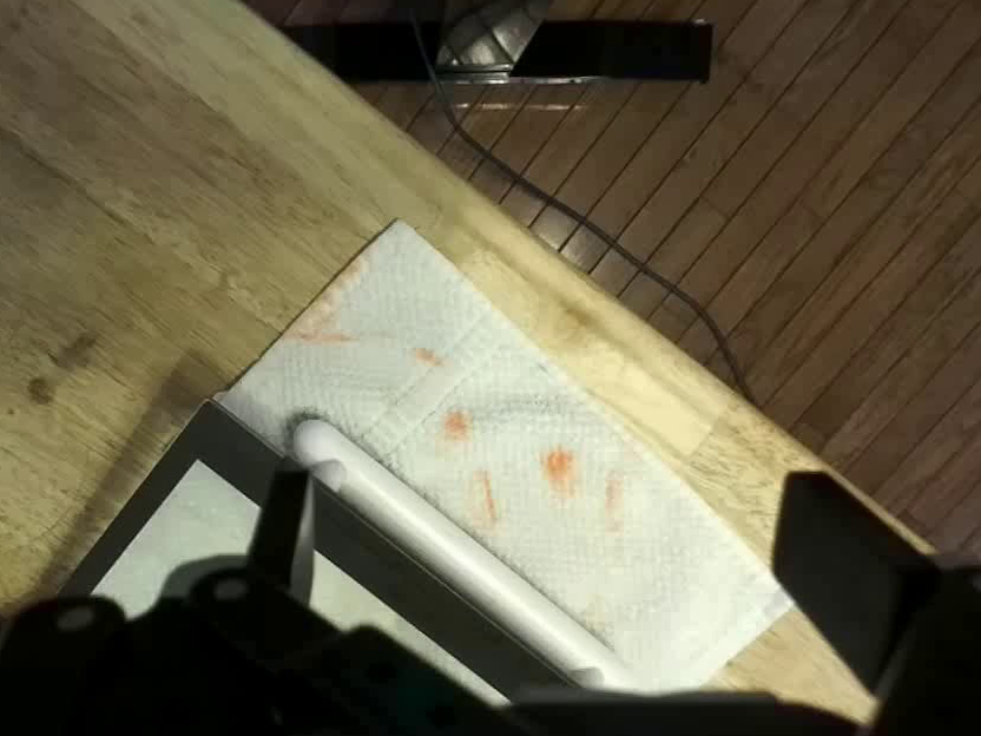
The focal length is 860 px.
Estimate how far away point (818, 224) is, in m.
1.17
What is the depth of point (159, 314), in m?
0.42
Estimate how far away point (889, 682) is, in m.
0.09
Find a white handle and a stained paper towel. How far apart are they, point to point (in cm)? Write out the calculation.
White handle: pixel (451, 547), depth ≈ 39.6 cm
Stained paper towel: pixel (520, 442), depth ≈ 41.6 cm
Offset across the image ≈ 5.9 cm
Depth offset = 41.6 - 39.6 = 2.0 cm
Distance = sqrt(offset across the image^2 + depth offset^2) = sqrt(5.9^2 + 2.0^2) = 6.2 cm
